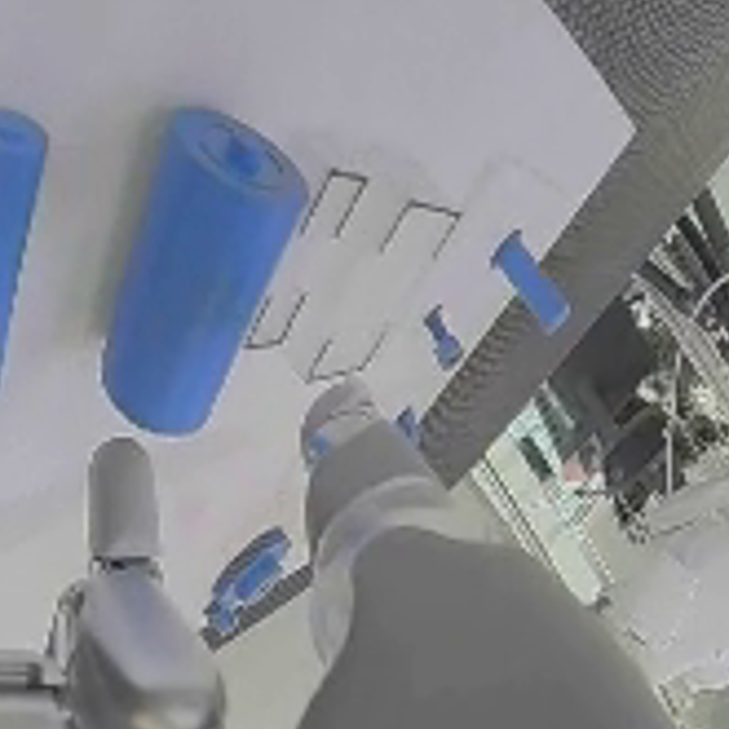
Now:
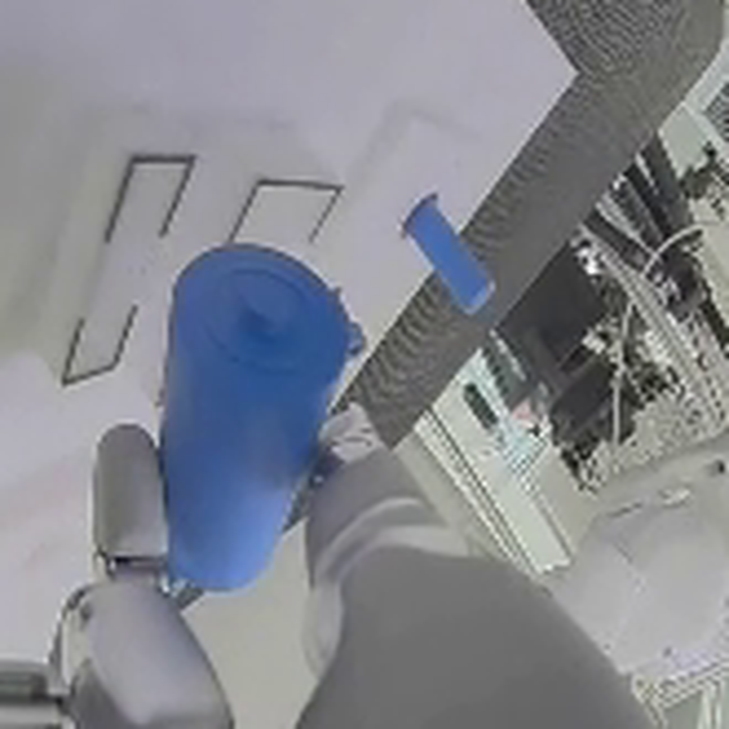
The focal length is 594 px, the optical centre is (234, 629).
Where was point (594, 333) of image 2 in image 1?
[646, 383]
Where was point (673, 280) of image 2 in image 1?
[724, 327]
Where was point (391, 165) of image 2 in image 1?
[491, 199]
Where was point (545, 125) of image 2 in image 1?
[608, 176]
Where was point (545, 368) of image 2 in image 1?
[598, 420]
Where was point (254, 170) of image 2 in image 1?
[404, 192]
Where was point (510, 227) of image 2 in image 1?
[576, 266]
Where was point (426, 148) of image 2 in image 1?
[516, 186]
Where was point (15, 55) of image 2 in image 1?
[261, 78]
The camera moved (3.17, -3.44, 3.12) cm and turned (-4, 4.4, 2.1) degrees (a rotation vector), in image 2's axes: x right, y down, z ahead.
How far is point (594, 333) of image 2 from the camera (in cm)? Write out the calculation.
In image 1: (646, 383)
Lens distortion: too large to triangulate
Estimated depth ≈ 155.0 cm
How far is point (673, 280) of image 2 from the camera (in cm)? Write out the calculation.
In image 1: (724, 327)
Lens distortion: too large to triangulate
Estimated depth ≈ 57.0 cm
